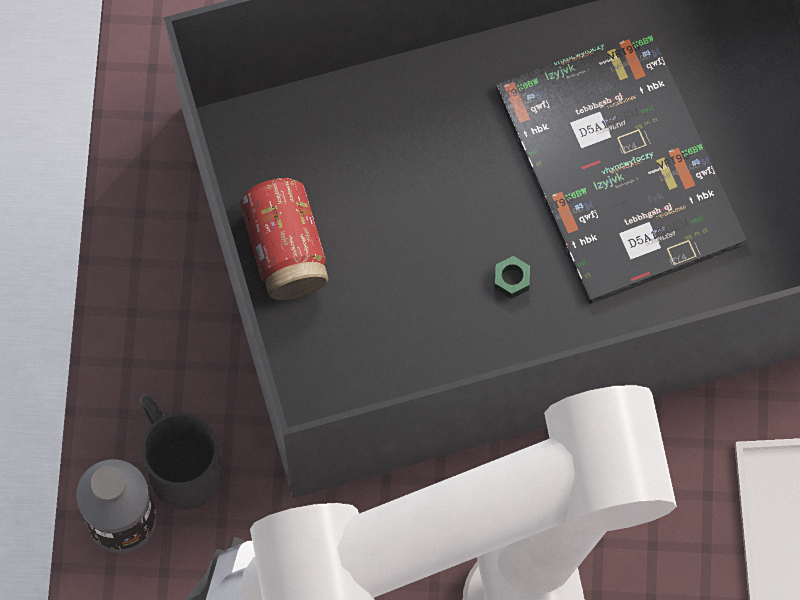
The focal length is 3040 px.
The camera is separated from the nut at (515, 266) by 2.84 m.
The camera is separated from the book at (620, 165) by 2.87 m.
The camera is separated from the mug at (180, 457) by 2.80 m.
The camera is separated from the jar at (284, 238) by 2.80 m.
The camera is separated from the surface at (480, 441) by 2.79 m.
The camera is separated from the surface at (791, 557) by 2.77 m.
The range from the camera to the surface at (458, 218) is 2.87 m.
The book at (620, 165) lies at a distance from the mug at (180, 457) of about 0.50 m.
